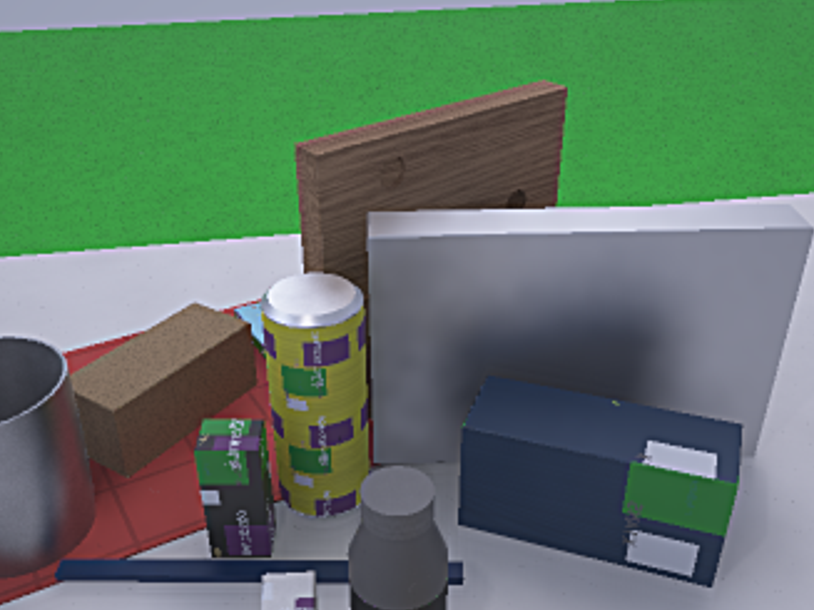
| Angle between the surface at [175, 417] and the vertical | 0 deg |
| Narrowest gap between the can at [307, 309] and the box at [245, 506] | 0.011 m |
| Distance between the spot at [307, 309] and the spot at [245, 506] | 0.110 m |
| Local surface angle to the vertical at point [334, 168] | 0 deg |
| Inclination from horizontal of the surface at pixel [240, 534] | 90 deg |
